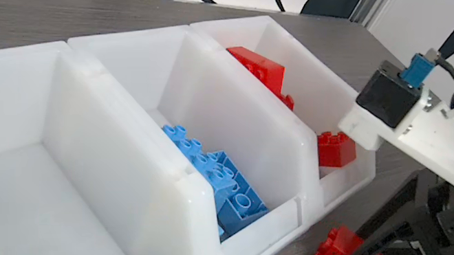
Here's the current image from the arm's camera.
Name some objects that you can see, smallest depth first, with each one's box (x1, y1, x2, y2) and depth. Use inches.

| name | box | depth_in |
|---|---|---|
| blue toy brick | [162, 125, 239, 211] | 12.8 |
| blue toy brick | [217, 189, 268, 236] | 13.9 |

